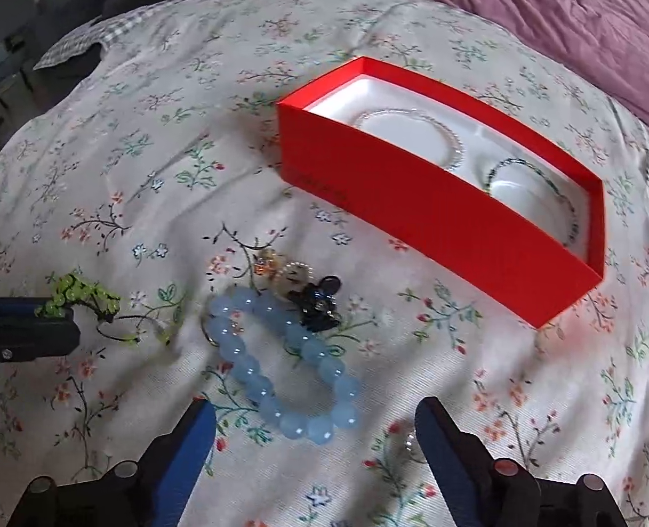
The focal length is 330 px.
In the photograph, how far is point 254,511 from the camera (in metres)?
0.10

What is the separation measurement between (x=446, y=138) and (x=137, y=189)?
0.645 feet

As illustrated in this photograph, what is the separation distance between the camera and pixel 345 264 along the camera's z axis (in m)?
0.17

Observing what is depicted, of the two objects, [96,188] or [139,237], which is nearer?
[139,237]

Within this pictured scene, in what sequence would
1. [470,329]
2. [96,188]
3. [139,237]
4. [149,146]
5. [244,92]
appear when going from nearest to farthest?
[470,329], [139,237], [96,188], [149,146], [244,92]

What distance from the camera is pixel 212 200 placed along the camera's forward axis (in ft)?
0.61

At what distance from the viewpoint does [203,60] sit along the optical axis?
302 mm

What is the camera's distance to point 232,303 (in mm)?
154

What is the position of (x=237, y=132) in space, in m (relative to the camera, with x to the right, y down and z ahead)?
(-0.061, -0.096, 0.218)

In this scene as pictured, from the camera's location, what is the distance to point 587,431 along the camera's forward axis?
0.379 feet

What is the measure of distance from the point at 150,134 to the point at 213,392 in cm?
21.0

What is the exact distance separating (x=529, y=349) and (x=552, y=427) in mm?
43

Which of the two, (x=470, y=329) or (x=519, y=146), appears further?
(x=519, y=146)

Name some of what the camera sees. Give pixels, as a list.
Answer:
- blue bracelet [273, 363]

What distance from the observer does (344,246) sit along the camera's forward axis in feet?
0.56

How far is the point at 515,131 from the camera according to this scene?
17.1cm

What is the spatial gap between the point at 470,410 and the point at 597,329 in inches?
4.42

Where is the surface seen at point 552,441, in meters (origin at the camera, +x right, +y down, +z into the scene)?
(0.114, 0.081, 0.115)
